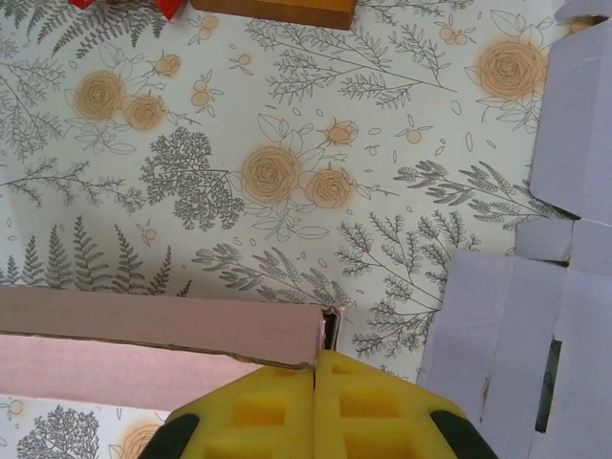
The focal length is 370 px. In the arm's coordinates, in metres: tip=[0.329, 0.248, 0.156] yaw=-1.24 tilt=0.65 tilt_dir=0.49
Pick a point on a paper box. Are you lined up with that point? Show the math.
Paper box: pixel (184, 338)
Spot straight below the gripper: (339, 333)
Offset right in the picture ≈ -0.037 m
Offset up in the picture ≈ 0.007 m
Picture right, in the arm's axes = (cos(yaw), sin(yaw)) = (cos(-1.24), sin(-1.24)) = (0.325, -0.946)
Picture up, in the arm's axes = (-sin(yaw), cos(yaw)) = (0.946, 0.325)
Move = offset right × picture right + offset up × picture up = -0.037 × (0.325, -0.946) + 0.007 × (0.946, 0.325) = (-0.005, 0.037) m
Goal = tip + move = (0.329, 0.248) + (-0.005, 0.037) = (0.324, 0.285) m
Length of the move = √((-0.005)² + 0.037²) = 0.037 m
Lined up (within 0.02 m)? 0.037 ≥ 0.02, so no
